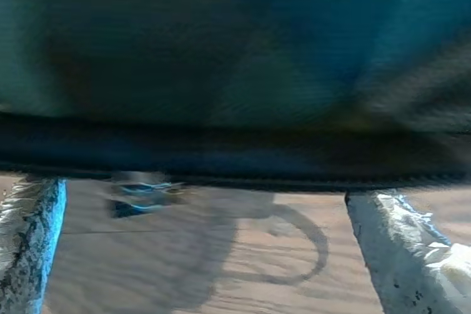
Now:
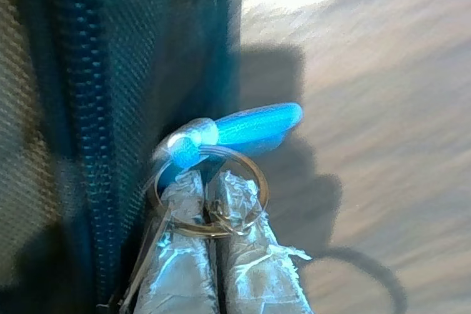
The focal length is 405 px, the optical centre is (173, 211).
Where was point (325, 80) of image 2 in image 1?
out of view
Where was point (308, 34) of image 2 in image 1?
out of view
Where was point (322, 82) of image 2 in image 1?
out of view
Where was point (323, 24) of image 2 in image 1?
out of view
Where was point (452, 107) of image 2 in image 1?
out of view
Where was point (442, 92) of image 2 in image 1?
out of view
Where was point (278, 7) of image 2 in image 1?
out of view
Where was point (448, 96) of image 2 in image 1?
out of view
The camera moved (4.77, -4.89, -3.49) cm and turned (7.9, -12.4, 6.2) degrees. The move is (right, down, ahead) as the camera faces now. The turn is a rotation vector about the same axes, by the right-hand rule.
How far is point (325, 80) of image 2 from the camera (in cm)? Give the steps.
Same point in image 1: out of view, so can't triangulate
Depth by eye ≈ 20.2 cm
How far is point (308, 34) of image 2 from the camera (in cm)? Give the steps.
Same point in image 1: out of view, so can't triangulate
Depth by eye ≈ 19.4 cm
